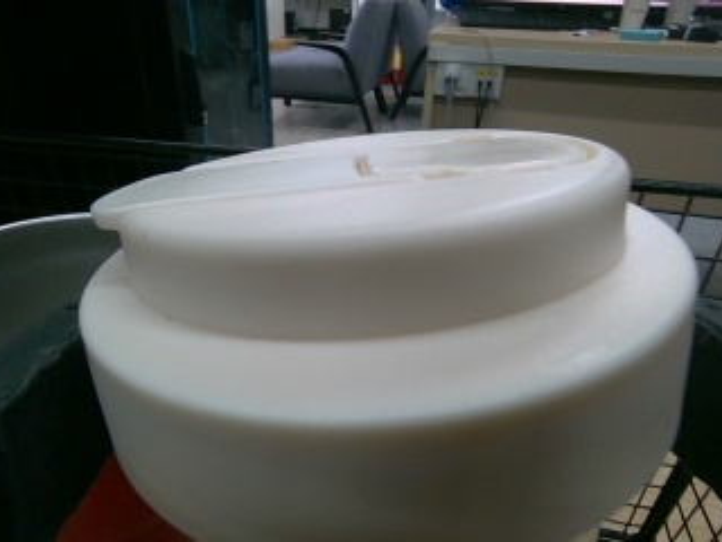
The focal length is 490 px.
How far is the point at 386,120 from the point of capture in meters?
3.27

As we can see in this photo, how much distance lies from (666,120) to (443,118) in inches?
21.97

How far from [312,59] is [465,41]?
74.86 inches

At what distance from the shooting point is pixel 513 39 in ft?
4.14

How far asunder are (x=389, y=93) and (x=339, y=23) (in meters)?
0.60

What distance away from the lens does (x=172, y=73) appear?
3.796 ft

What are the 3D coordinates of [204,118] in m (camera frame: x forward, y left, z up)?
(1.290, 0.418, 0.406)

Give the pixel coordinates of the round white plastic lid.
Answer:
(377, 328)

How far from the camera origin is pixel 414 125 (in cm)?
318.4

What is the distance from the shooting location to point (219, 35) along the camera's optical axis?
1361 mm

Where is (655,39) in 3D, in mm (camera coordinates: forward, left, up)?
(1252, -739, 582)

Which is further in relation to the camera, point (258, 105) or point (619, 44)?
point (258, 105)

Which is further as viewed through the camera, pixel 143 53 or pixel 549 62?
pixel 549 62

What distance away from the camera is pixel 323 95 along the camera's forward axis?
3.03 metres

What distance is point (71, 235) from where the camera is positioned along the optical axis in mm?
163

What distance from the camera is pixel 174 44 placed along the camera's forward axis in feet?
3.77

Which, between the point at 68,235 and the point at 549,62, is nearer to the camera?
the point at 68,235

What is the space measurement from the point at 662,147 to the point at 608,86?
223mm
